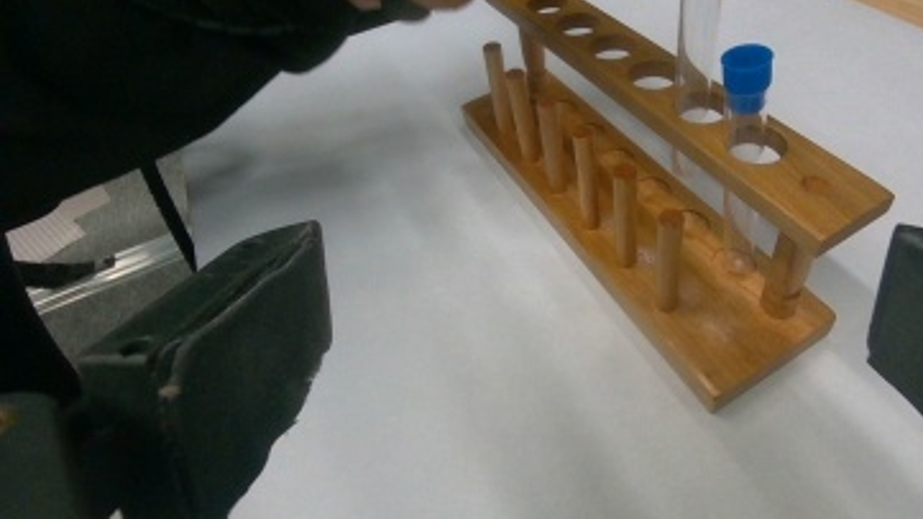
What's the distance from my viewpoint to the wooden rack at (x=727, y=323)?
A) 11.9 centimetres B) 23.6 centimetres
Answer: B
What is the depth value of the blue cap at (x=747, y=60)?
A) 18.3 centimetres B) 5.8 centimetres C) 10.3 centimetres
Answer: A
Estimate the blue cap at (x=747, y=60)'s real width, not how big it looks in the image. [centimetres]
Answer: 1.5 centimetres
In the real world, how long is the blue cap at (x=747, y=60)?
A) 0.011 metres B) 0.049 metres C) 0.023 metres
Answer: C
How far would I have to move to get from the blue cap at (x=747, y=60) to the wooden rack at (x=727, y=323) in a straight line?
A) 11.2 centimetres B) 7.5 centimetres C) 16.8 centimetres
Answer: A
